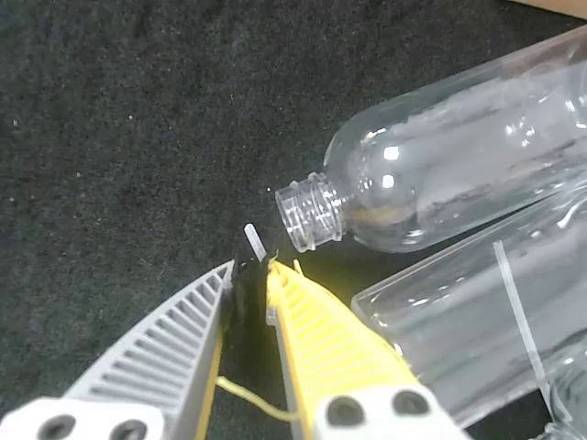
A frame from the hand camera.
the spot at [161, 157] observed depth	14.7 centimeters
the spot at [271, 128] or the spot at [199, 335] farther away	The spot at [271, 128]
less depth (the spot at [119, 58] vs the spot at [132, 379])	The spot at [132, 379]
the spot at [61, 188] depth estimate	14.4 centimeters
